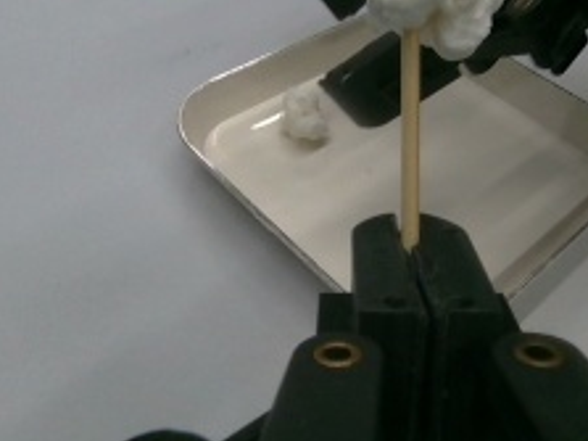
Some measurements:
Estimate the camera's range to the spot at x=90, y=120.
25.8 centimeters
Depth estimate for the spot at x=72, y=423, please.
17.0 centimeters
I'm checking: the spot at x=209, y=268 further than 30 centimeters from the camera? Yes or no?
No
